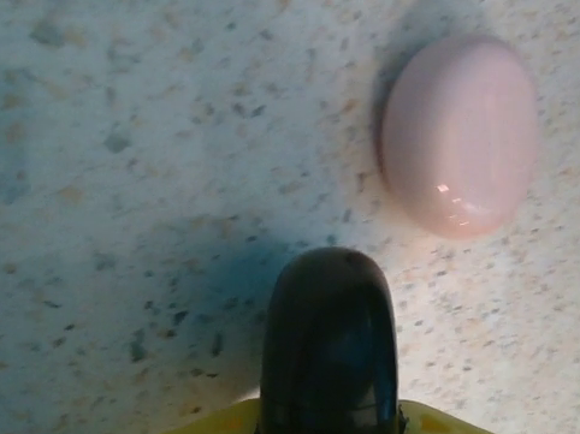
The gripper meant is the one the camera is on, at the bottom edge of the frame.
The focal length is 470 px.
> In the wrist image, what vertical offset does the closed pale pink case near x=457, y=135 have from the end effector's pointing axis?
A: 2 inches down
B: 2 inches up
B
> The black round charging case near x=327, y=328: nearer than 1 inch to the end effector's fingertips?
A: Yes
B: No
B
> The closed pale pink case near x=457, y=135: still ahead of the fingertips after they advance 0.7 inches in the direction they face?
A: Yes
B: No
A
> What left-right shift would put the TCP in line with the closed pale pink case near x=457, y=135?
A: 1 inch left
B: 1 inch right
B
